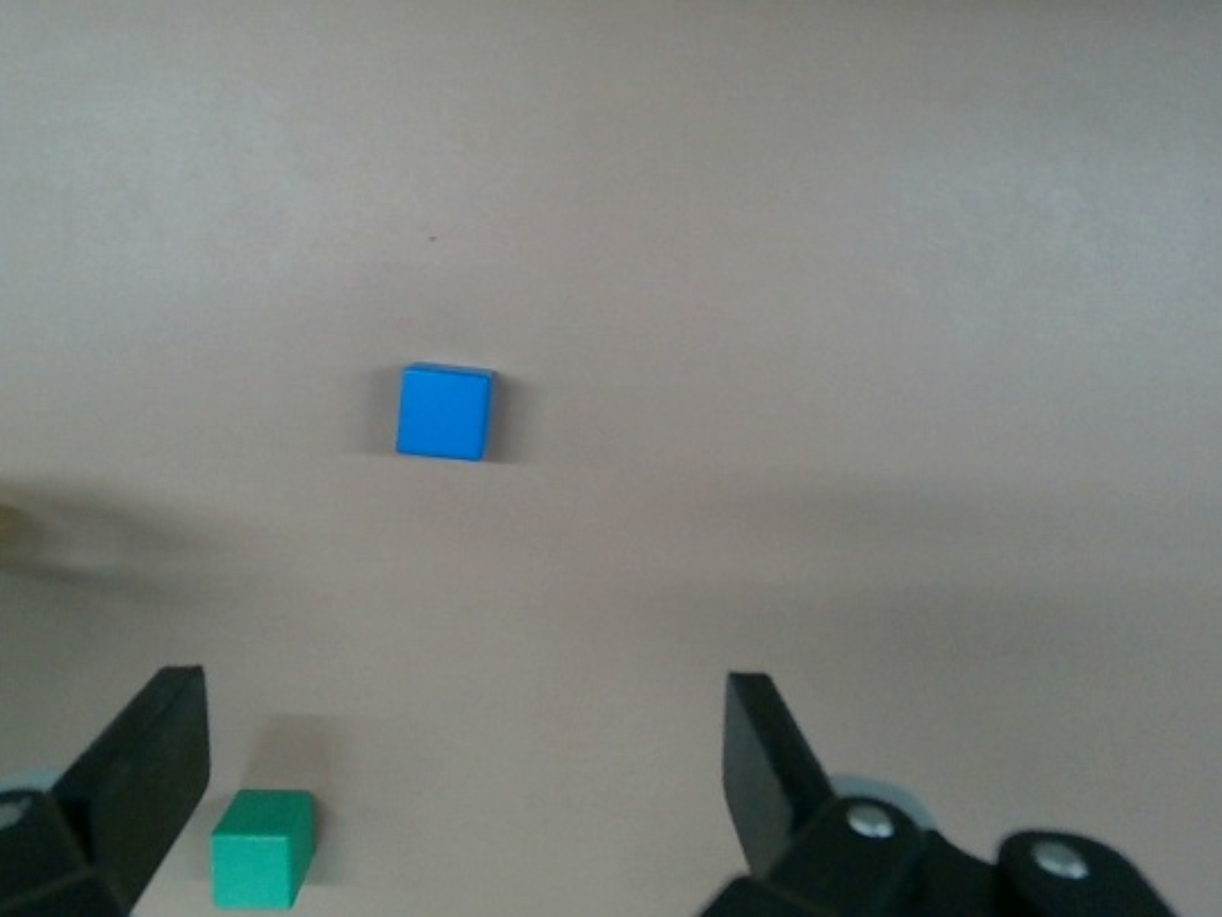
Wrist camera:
Is the blue block seen at (444, 415) more than 7.5 cm wide from edge to edge? Answer yes or no.
no
With the blue block seen at (444, 415) as the fixed target, is the green cube seen at (262, 843) moved down or up in the image?
up
Assuming the camera doesn't move, which way should the green cube seen at (262, 843) be pushed sideways so it sits in the horizontal centre of the image?
right
